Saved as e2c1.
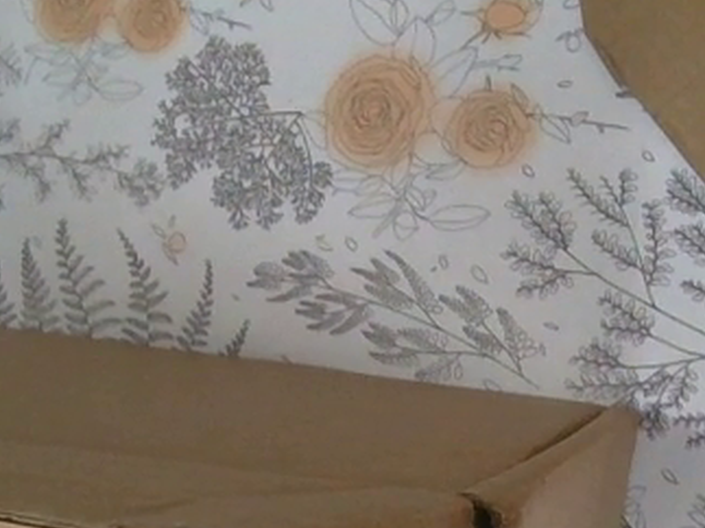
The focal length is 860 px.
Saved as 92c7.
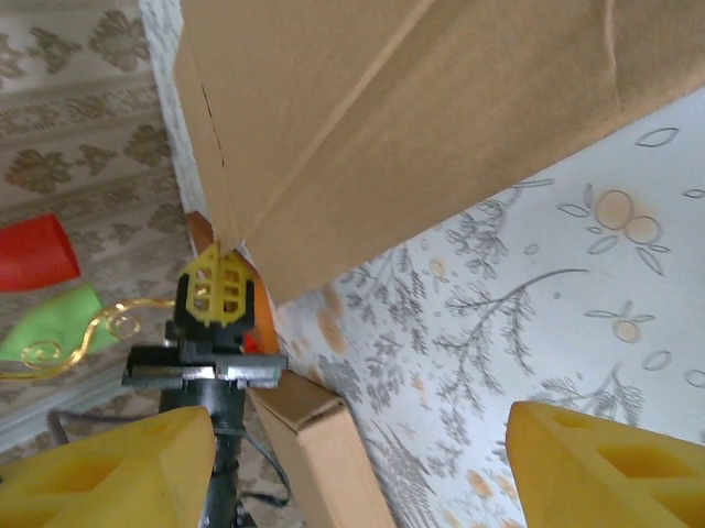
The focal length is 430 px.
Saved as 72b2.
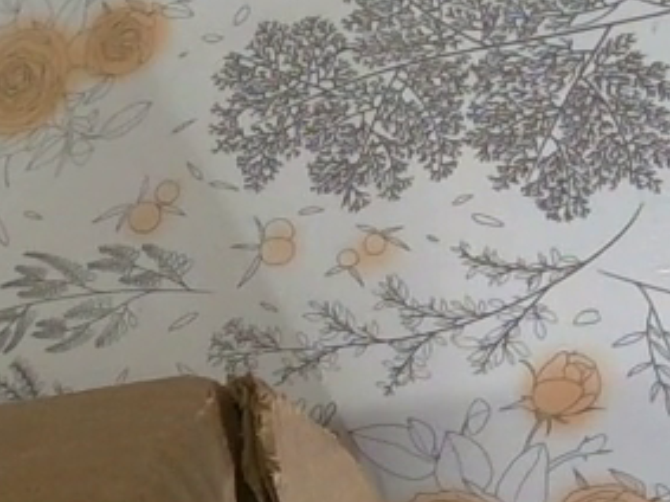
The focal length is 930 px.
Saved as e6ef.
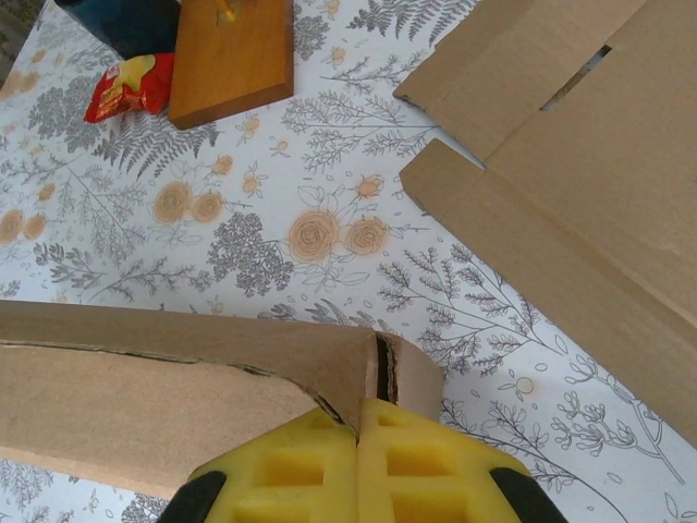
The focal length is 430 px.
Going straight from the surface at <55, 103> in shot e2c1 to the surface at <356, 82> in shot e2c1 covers 134 mm.
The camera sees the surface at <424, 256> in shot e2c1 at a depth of 288 mm.
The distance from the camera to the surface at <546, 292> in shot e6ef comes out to 247 mm.
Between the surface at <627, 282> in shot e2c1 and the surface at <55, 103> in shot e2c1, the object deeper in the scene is the surface at <55, 103> in shot e2c1.
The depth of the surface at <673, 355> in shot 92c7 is 133 mm.
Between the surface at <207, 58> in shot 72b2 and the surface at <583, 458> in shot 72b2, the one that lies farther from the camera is the surface at <207, 58> in shot 72b2.
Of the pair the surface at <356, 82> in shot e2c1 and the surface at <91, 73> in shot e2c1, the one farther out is the surface at <91, 73> in shot e2c1.
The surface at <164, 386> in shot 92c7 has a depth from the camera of 264 mm.
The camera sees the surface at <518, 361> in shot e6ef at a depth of 244 mm.
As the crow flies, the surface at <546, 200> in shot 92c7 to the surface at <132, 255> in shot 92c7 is 711 mm.
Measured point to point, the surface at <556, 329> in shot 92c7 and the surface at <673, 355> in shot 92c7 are 40 mm apart.
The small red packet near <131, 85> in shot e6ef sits 395 mm from the camera.
